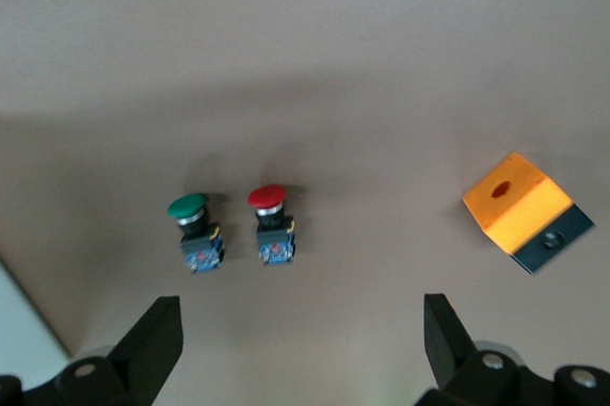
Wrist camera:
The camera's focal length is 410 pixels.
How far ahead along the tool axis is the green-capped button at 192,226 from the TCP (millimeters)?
257
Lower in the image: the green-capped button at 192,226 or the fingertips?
the fingertips
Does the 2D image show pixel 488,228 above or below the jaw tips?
above
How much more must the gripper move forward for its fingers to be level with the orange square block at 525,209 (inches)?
7.4
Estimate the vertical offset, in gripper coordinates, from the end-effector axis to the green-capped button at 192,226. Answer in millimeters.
down by 47
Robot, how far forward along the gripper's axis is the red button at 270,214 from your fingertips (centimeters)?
24.7
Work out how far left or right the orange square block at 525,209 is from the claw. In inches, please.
right by 7.1
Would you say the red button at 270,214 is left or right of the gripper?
left
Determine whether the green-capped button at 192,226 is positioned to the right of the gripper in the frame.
nope
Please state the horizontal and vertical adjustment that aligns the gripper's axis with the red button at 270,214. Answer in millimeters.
left by 46 / down by 32
